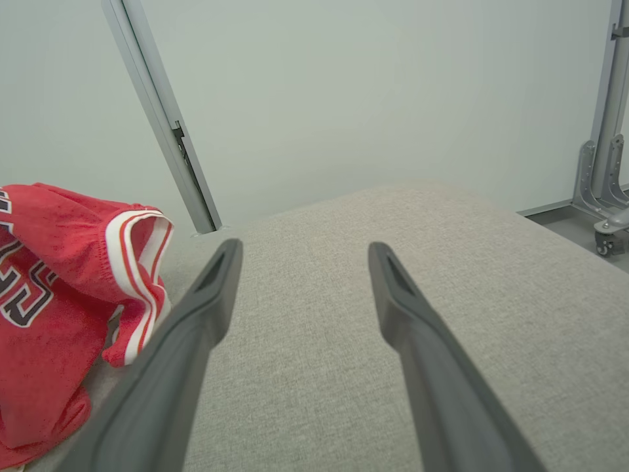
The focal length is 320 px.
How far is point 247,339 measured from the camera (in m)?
0.262

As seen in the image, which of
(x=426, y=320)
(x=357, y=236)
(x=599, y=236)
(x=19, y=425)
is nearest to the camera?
(x=426, y=320)

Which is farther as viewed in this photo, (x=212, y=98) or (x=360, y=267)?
(x=212, y=98)

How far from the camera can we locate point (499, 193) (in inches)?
33.80

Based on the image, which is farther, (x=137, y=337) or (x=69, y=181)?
(x=69, y=181)

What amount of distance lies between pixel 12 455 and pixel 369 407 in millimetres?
230

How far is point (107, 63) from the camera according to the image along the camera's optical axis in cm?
59.9

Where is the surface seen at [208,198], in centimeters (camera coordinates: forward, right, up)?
(75.0, -25.1, 8.8)

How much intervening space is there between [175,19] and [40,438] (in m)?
0.674

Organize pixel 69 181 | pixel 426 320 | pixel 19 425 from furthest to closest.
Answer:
1. pixel 69 181
2. pixel 19 425
3. pixel 426 320

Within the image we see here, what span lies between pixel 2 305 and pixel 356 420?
0.234 metres

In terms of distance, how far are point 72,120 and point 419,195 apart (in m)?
0.689

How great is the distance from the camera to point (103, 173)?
682 mm

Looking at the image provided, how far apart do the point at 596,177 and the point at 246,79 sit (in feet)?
3.028

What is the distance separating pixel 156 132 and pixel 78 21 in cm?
23.1

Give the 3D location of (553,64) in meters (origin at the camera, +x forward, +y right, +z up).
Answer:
(0.726, 0.555, 0.398)

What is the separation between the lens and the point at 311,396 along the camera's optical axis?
0.213m

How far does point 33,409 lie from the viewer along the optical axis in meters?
0.189

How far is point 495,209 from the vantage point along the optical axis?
1.274 feet

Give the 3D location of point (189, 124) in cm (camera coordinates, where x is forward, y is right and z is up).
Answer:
(67.3, -26.6, 23.7)

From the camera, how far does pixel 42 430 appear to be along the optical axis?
0.192m

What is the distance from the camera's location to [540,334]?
0.224 metres

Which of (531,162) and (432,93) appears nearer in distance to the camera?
(432,93)
